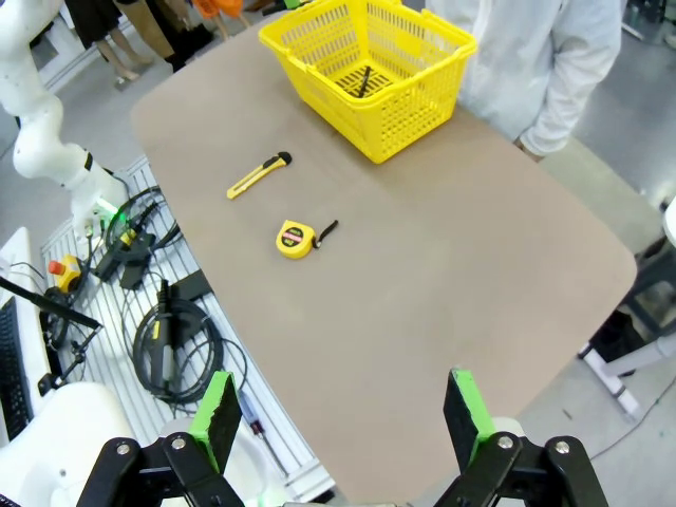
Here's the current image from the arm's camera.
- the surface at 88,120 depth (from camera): 2706 mm.
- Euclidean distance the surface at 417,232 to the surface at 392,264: 68 mm.
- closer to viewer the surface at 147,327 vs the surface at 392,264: The surface at 392,264.
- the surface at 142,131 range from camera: 890 mm.
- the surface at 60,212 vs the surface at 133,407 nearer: The surface at 133,407.
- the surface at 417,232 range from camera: 608 mm.
